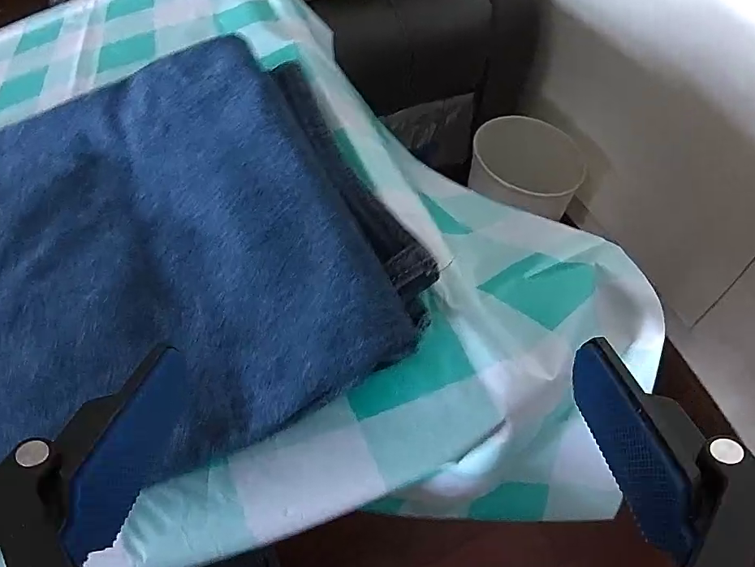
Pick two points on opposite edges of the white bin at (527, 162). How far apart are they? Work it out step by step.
Actual size ≈ 23.2 cm
Edge pixels: (472, 142), (581, 184)
Size in pixels = √((581 − 472)² + (184 − 142)²) = 117 px
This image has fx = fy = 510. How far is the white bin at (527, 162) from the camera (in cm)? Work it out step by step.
Distance = focal length × actual size ÷ size in pixels = 510 × 23.2 ÷ 117 = 101.1 cm
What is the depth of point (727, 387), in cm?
77.2
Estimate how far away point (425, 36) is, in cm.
81.0
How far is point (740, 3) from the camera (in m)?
0.552
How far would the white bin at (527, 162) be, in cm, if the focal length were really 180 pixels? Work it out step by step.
Distance = focal length × actual size ÷ size in pixels = 180 × 23.2 ÷ 117 = 35.7 cm
